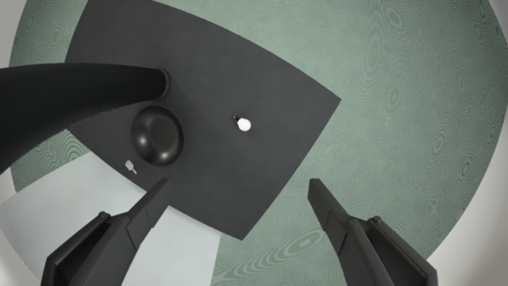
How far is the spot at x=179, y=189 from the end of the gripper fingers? 43.4 centimeters
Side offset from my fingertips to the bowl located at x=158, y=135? 24.0 centimeters to the left
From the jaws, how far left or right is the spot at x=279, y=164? 8.1 centimeters to the right
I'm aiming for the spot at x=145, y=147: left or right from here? Left
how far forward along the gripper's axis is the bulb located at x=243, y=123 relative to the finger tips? 29.9 centimeters
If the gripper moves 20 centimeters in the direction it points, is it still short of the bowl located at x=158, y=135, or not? Yes
